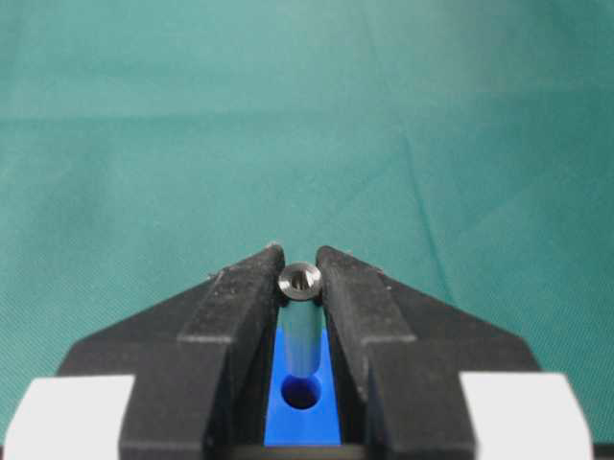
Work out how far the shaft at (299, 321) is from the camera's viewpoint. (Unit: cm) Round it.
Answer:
16
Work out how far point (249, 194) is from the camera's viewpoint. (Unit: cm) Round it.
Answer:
31
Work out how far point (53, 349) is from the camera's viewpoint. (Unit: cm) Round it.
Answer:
26
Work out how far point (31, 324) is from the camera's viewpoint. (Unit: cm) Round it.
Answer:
26
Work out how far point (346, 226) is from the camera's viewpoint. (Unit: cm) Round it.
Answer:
30
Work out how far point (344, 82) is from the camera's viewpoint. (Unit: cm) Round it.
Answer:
36
